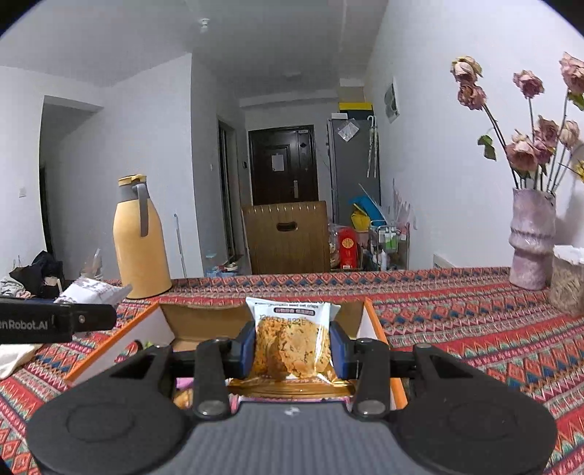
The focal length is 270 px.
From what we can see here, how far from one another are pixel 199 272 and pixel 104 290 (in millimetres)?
2878

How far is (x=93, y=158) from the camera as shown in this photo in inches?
102.33

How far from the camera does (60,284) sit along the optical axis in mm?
1753

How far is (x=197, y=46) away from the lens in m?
2.11

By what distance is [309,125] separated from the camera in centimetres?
437.2

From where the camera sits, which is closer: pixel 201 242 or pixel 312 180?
pixel 201 242

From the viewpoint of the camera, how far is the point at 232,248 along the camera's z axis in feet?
12.81

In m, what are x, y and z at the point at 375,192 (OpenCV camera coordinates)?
(0.933, -0.813, 2.927)

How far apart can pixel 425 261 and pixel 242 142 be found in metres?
3.82

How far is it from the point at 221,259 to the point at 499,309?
3350 millimetres

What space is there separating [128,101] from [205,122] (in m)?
1.07

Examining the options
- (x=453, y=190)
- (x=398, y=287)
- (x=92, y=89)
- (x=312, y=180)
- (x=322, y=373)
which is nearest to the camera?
(x=322, y=373)

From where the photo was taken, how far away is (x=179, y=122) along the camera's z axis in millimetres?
2462

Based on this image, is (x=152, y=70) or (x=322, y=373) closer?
(x=322, y=373)

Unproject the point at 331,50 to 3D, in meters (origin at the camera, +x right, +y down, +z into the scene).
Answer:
(0.461, -2.547, 2.487)

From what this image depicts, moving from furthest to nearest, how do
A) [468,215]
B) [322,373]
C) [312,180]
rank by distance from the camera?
[312,180], [468,215], [322,373]

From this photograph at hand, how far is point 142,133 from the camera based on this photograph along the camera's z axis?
2500 millimetres

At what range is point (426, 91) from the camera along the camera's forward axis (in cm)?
122.2

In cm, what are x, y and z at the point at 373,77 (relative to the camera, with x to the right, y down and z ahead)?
(89.0, -207.4, 241.6)

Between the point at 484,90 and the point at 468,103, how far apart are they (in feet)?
1.74

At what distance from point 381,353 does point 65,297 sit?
0.713ft

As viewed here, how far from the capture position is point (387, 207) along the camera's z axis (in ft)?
8.63

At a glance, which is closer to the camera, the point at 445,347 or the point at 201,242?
the point at 445,347
